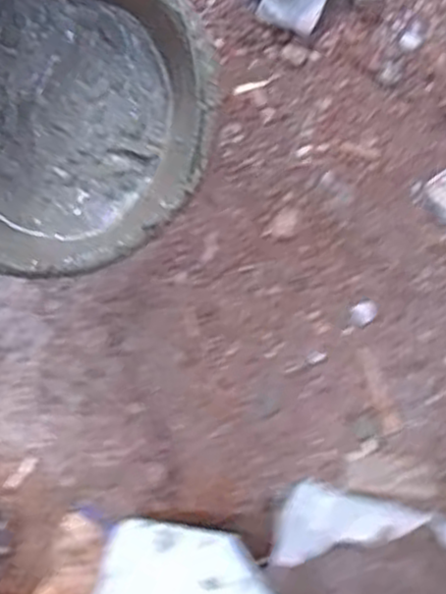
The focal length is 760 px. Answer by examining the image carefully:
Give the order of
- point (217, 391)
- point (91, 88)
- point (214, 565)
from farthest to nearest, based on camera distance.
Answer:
point (217, 391) > point (214, 565) > point (91, 88)

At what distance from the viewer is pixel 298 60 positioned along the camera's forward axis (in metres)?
0.973

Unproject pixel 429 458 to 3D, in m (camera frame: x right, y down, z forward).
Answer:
(0.254, 0.192, 0.962)

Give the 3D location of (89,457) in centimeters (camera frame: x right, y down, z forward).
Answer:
(-15.6, 18.5, 99.8)

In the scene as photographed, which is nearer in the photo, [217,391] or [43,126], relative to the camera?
[43,126]

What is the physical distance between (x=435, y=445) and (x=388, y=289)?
0.196m

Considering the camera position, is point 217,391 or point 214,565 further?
point 217,391

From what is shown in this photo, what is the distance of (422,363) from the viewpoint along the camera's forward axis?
3.146 ft

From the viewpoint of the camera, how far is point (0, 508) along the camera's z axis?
996 mm

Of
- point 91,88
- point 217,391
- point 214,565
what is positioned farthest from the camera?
point 217,391

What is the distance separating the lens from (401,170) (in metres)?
0.967

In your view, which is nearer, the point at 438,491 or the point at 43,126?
the point at 43,126

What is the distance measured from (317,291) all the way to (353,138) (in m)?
0.202

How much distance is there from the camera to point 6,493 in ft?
3.273

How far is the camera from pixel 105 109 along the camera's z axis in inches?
24.45

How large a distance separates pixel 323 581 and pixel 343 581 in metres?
0.022

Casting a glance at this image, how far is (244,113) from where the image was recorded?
0.980 metres

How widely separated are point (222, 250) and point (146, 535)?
13.06 inches

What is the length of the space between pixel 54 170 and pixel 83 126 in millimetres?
43

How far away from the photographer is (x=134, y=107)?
0.623 metres

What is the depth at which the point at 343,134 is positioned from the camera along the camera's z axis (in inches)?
38.28

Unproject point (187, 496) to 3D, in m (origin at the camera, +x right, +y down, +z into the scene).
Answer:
(-0.039, 0.233, 0.994)

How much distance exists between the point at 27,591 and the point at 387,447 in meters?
0.447
